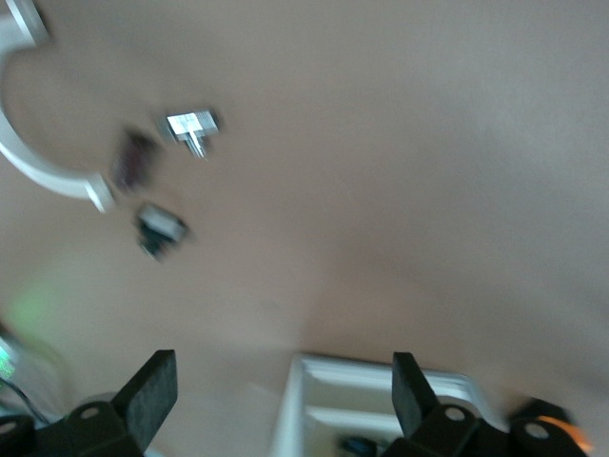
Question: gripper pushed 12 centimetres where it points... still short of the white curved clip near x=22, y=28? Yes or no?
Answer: yes

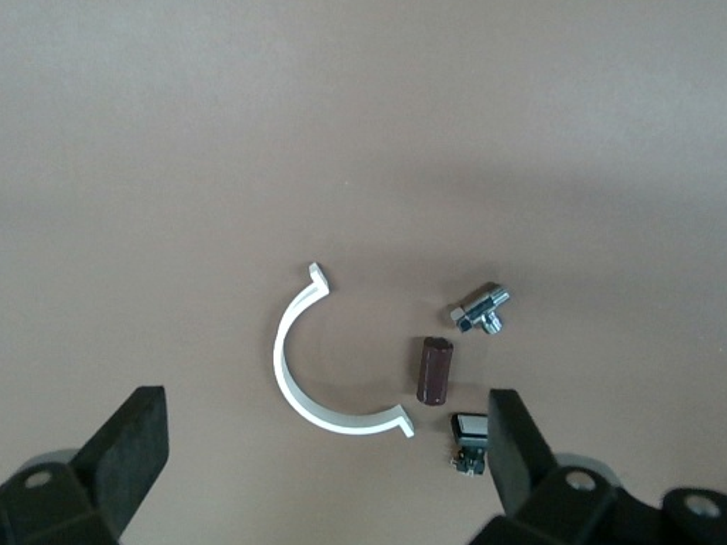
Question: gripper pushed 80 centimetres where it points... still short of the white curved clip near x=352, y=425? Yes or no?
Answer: no

